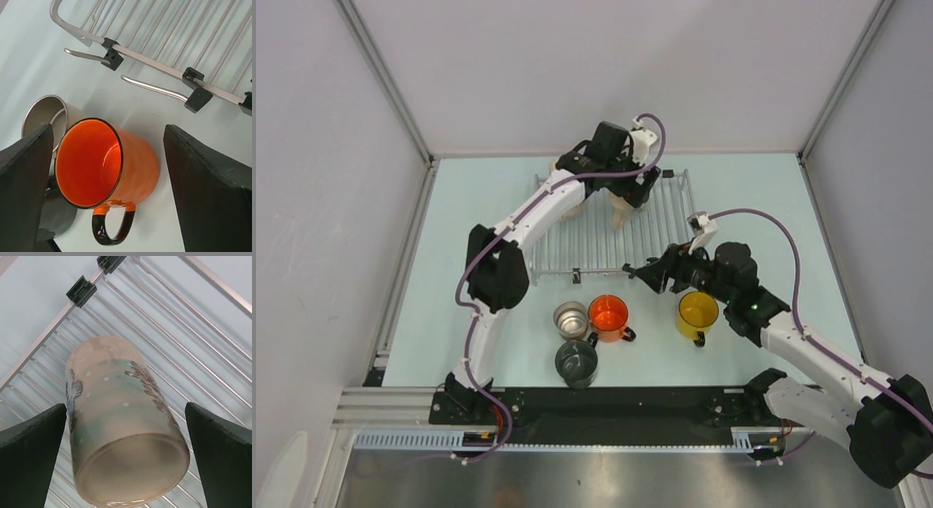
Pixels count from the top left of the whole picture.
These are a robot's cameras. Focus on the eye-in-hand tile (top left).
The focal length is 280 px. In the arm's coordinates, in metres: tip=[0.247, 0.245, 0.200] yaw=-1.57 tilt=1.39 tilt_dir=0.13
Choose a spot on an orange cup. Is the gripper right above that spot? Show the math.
Orange cup: pixel (107, 164)
Going straight down, the gripper lands at: (210, 175)
Error right in the picture ≈ -0.119 m
Error up in the picture ≈ 0.024 m
Picture right, in the arm's axes = (cos(yaw), sin(yaw)) = (cos(-1.57), sin(-1.57)) = (0.001, -1.000)
Picture up, in the arm's axes = (-sin(yaw), cos(yaw)) = (1.000, 0.001)
Move = error right · picture right + error up · picture up = -0.119 · (0.001, -1.000) + 0.024 · (1.000, 0.001) = (0.024, 0.119) m
New position = tip + move = (0.247, 0.245) + (0.024, 0.119) = (0.271, 0.364) m
Length of the move = √(0.024² + 0.119²) = 0.121 m
Lined up (within 0.02 m)? 0.121 ≥ 0.02, so no
